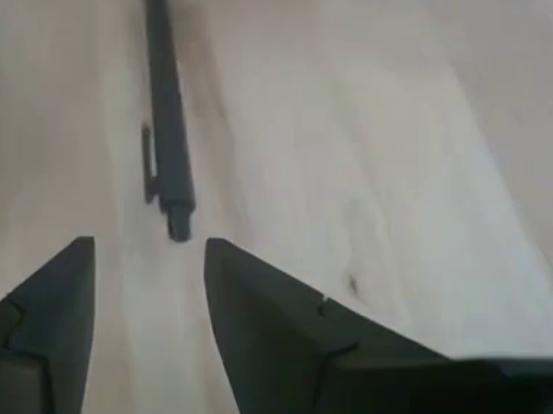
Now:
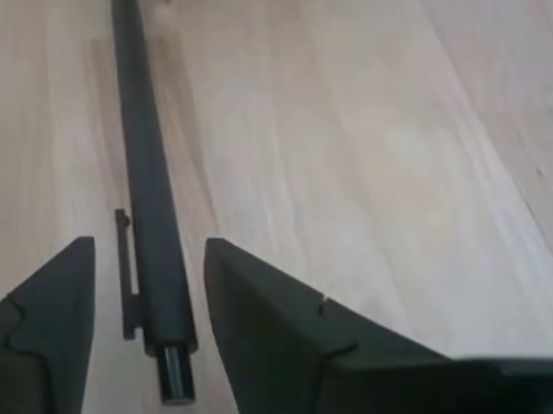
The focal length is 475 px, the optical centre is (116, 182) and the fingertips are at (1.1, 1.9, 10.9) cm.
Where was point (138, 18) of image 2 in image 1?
out of view
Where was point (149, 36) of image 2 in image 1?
[174, 4]
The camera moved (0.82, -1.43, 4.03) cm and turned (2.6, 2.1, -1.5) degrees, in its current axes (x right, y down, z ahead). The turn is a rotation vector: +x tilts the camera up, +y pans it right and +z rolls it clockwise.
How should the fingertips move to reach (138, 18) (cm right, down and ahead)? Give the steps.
Match in image 1: out of view, so can't triangulate
Depth by eye ≈ 16.2 cm
Right of the camera = (x - centre x) · depth / focal length = (138 - 116) · 16.2 / 475 = 0.8 cm
Down from the camera = (y - centre y) · depth / focal length = (18 - 182) · 16.2 / 475 = -5.6 cm
From the fingertips = (right, down, depth) - fingertips = (0.8, -5.6, 16.2) - (1.1, 1.9, 10.9) = (-0.3, -7.5, 5.3) cm
Between the fingers? no
